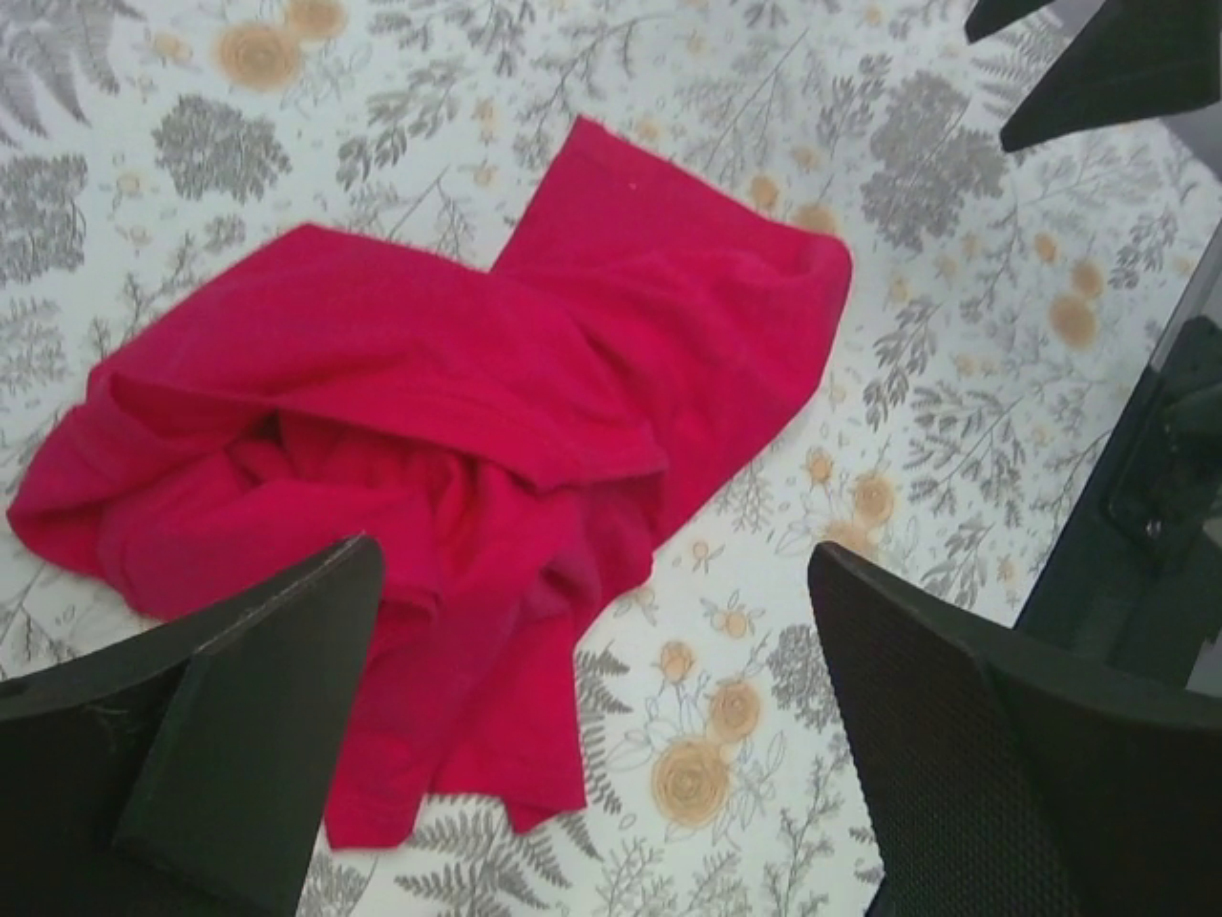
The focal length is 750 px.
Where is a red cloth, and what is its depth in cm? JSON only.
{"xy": [524, 421], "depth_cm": 30.6}
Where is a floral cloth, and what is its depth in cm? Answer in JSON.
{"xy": [176, 132], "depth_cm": 36.2}
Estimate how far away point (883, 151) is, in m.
0.496
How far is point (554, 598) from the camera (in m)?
0.322
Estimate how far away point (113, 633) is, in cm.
30.6
